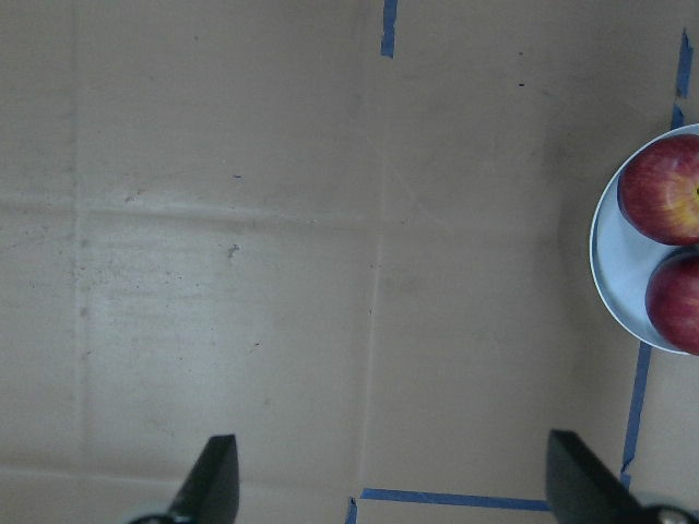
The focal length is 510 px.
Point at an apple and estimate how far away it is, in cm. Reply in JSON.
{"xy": [659, 182], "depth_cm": 34.5}
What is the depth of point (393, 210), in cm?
41.7
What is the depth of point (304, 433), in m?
0.444
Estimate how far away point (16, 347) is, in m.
0.436
